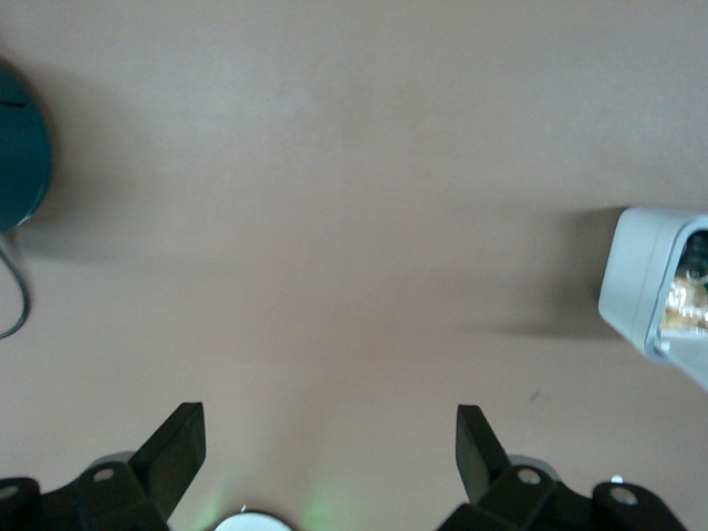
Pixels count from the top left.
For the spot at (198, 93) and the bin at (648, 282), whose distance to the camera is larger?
The spot at (198, 93).
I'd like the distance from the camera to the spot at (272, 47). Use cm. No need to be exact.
Roughly 48 cm.
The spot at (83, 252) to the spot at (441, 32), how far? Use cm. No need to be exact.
Roughly 53 cm.
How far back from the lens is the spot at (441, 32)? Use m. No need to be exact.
Roughly 0.47 m.
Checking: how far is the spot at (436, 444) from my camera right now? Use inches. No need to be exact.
Roughly 24 in.
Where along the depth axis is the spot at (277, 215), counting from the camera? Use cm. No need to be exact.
Roughly 54 cm.
